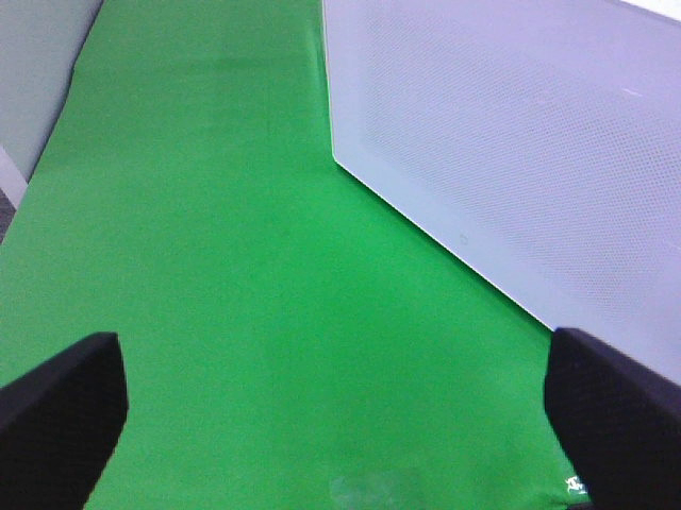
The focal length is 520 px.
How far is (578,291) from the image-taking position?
35.6cm

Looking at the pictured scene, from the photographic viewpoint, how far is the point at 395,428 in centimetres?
36.8

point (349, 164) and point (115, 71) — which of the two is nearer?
point (349, 164)

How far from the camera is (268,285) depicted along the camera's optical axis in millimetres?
453

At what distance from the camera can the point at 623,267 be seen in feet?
1.033

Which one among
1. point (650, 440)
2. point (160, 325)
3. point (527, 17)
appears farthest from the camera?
point (160, 325)

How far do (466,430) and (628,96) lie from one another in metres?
0.235

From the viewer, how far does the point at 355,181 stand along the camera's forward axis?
52.8 centimetres

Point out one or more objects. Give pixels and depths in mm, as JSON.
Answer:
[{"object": "microwave door", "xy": [511, 139], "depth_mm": 332}]

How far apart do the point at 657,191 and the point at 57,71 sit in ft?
2.158

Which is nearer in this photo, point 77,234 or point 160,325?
point 160,325

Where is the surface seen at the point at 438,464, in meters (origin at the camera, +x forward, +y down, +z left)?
(0.351, 0.155, -0.067)

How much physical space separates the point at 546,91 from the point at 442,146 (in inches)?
4.09

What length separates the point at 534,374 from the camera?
0.386 meters

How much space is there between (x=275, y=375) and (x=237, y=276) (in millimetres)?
101

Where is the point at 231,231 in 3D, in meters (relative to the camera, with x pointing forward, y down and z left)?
(0.496, -0.001, 0.101)

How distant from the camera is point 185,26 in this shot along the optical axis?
750 mm

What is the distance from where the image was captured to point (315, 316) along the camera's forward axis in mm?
431
